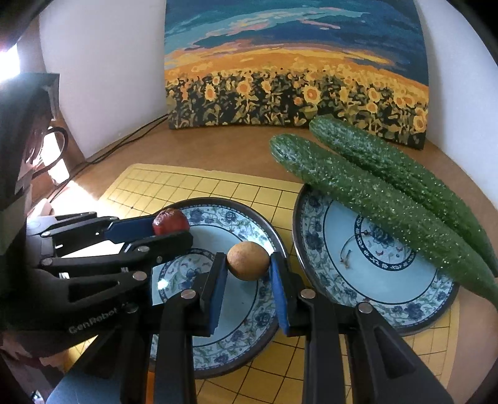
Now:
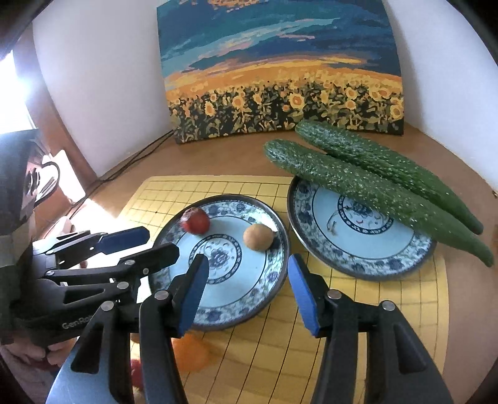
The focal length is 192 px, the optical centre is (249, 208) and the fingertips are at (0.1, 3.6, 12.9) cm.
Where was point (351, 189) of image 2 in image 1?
[379, 213]
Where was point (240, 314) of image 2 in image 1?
[216, 362]
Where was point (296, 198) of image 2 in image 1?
[304, 213]
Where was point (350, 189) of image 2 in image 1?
[378, 213]
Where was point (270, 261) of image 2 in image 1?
[261, 297]
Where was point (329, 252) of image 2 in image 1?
[341, 294]
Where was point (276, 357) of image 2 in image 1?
out of view
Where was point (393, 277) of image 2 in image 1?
[411, 329]
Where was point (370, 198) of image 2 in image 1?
[401, 228]
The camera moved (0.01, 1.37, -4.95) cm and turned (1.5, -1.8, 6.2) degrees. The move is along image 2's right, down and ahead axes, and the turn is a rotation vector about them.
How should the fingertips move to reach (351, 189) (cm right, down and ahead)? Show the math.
Match in image 1: (379, 213)
Lens distortion: too large to triangulate
Estimated depth: about 15.6 cm
Right of the camera: about 9.3 cm
Down from the camera: about -1.7 cm
Offset = (right, down, depth) - fingertips = (9.3, -1.7, 15.6) - (0.1, 3.6, 12.9) = (9.2, -5.3, 2.7) cm
If I closed now, would that point be between the fingertips? no
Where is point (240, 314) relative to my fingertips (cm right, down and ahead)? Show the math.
Match in image 1: (216, 362)
Lens distortion: too large to triangulate
Estimated depth: about 13.5 cm
Right of the camera: about -0.7 cm
Down from the camera: about 8.4 cm
Offset = (right, down, depth) - fingertips = (-0.7, 8.4, 13.5) - (0.1, 3.6, 12.9) = (-0.8, 4.8, 0.6) cm
If I closed now, would that point be between the fingertips? no
